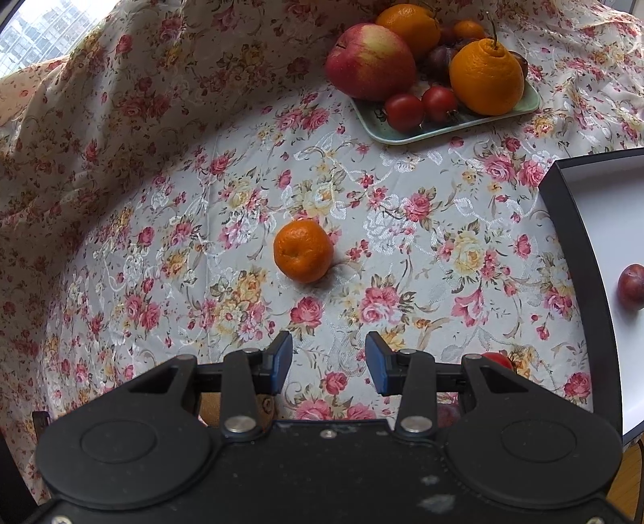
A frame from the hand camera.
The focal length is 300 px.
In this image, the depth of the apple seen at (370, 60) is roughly 190 mm.
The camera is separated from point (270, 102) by 285 mm.
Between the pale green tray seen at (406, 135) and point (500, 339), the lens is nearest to point (500, 339).
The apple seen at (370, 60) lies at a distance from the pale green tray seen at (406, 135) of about 71 mm.
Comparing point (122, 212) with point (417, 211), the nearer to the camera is point (417, 211).
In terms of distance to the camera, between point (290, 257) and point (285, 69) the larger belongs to point (285, 69).
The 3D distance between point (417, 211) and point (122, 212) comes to 332 mm.
